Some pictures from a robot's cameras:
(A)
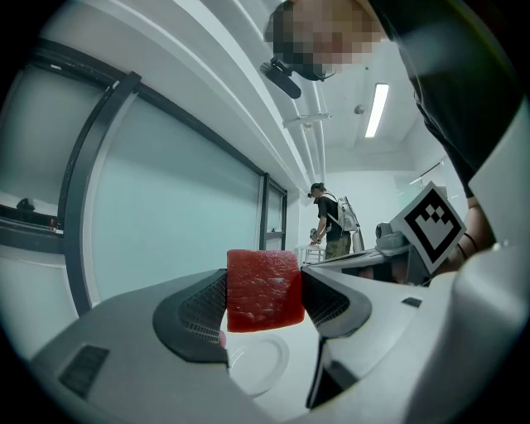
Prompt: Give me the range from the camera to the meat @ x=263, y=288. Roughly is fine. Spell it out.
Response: Eight centimetres

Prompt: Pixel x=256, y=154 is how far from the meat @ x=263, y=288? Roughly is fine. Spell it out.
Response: One hundred thirty centimetres

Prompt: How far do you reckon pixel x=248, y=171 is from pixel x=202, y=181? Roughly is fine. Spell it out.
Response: Sixty-four centimetres

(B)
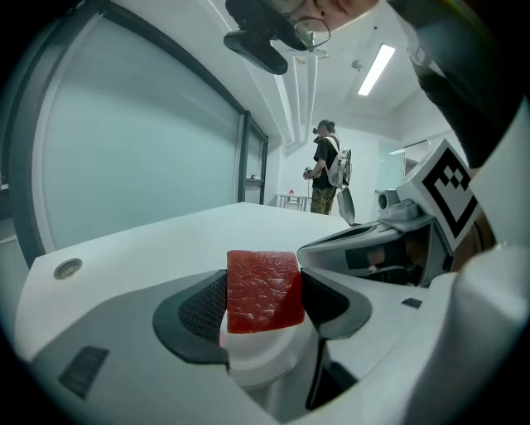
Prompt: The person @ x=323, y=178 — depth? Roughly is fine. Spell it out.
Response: One hundred twenty-seven centimetres

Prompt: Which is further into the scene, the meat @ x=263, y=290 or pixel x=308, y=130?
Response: Pixel x=308, y=130

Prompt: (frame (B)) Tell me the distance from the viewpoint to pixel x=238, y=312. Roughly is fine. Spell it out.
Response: Seven centimetres

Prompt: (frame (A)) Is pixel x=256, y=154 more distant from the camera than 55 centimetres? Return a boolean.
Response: True

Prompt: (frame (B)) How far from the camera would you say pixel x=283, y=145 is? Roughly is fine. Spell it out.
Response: Two hundred thirty-eight centimetres

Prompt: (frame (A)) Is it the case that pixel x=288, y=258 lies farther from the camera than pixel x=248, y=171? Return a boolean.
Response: False

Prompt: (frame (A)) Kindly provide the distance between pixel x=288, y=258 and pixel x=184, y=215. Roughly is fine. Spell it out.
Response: Eighty-seven centimetres

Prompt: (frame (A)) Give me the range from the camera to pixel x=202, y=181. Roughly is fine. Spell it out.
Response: Eighty-eight centimetres

